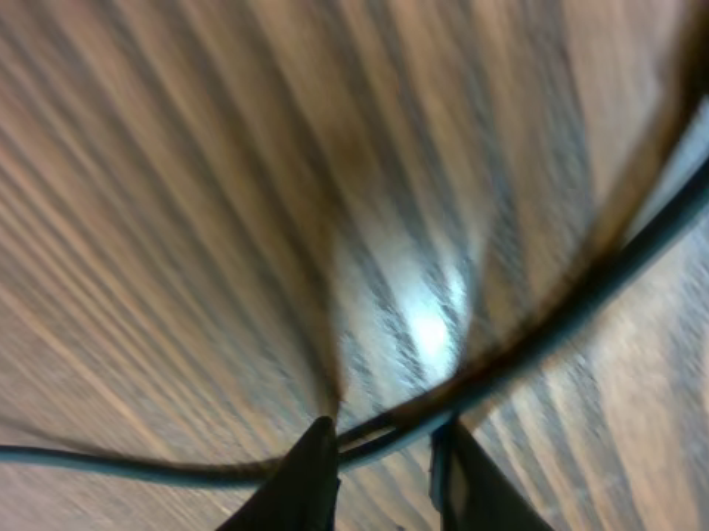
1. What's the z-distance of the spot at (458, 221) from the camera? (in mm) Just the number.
67
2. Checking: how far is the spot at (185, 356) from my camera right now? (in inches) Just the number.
3.8
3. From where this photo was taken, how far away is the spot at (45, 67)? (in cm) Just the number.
6.6
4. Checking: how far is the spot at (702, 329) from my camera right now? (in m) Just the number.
0.069
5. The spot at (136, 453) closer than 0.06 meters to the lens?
no
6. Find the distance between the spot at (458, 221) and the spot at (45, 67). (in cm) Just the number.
5.9
